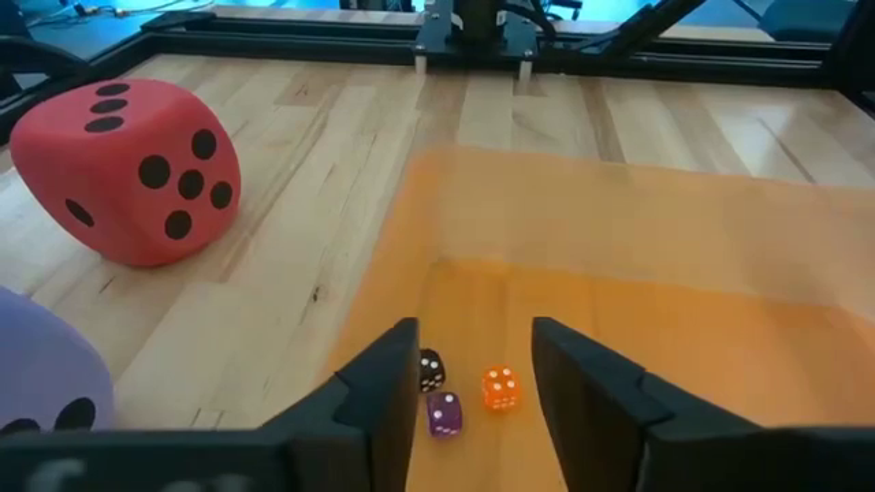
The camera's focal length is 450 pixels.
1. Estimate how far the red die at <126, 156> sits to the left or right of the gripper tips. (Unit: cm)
15.9 centimetres left.
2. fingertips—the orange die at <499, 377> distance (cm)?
9.3 centimetres.
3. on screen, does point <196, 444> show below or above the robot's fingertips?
Below.
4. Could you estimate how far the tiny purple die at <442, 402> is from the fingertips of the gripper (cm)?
8.5 centimetres.
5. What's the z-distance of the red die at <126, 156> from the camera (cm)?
20.8 centimetres.
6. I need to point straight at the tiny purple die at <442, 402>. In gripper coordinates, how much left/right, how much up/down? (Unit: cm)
0.9 centimetres left, 6.6 centimetres down.
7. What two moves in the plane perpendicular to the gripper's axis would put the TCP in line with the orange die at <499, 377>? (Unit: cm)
1.6 centimetres right, 6.3 centimetres down.
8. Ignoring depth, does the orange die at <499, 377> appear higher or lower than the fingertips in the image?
Lower.
